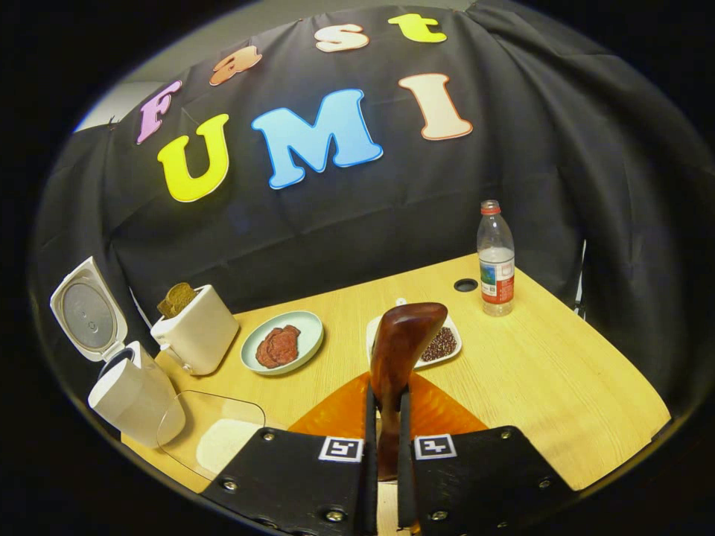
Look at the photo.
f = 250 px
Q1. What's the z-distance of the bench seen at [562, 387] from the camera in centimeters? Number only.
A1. 17.8

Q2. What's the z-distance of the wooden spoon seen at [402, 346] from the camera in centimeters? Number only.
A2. 9.2

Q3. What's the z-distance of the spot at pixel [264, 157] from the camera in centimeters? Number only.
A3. 62.3

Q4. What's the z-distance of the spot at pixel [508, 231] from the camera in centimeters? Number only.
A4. 31.2

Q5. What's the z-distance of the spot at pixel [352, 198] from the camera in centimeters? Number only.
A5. 65.8

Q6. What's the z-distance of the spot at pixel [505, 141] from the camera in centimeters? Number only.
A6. 51.1

